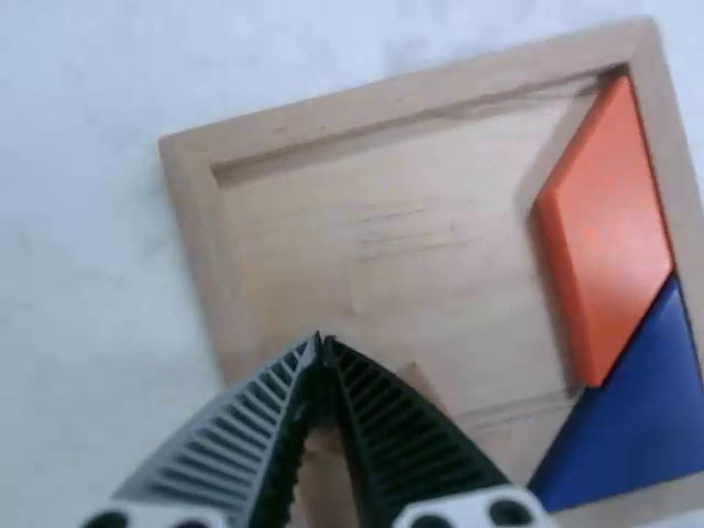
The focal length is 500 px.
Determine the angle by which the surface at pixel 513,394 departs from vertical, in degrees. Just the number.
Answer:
89
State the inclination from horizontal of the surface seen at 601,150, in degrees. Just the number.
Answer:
7
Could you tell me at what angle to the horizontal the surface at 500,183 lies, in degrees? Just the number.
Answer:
0
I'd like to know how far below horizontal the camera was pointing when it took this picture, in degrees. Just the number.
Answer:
87
